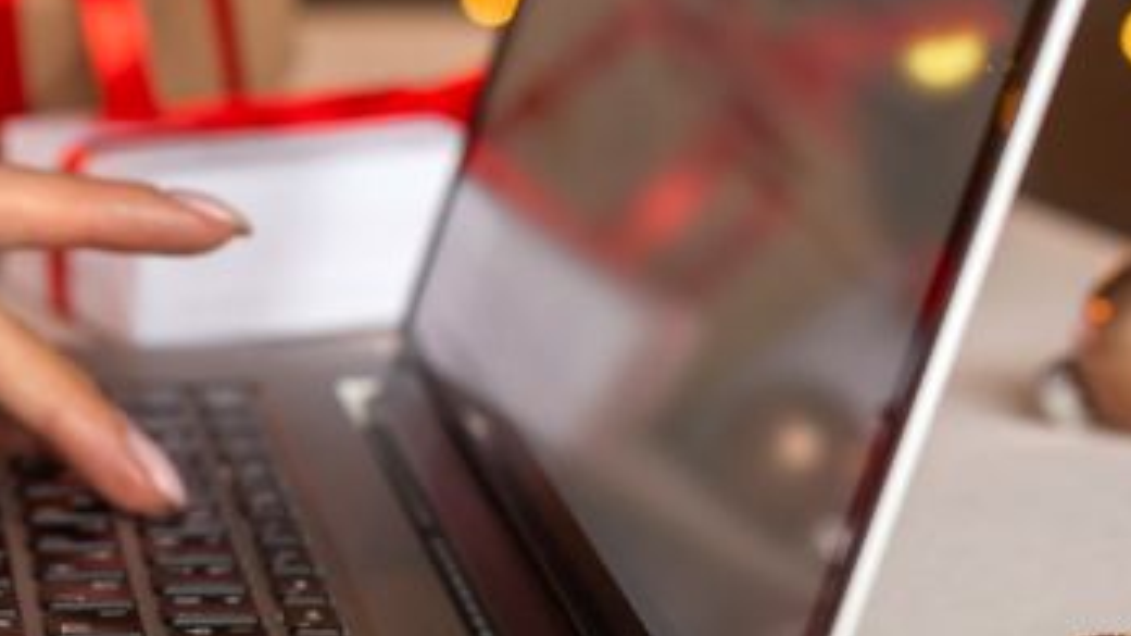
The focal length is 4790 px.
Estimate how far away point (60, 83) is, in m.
1.355
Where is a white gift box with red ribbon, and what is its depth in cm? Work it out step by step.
Location: (285, 187)
Opposite edges: (4, 256), (451, 181)
Span in pixels = sqrt((451 - 4)**2 + (256 - 181)**2) = 453 px
Physical span ~ 11.7 cm
Depth = focal length * physical span / span in pixels = 4790 * 11.7 / 453 = 123.7 cm
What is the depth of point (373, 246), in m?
1.237
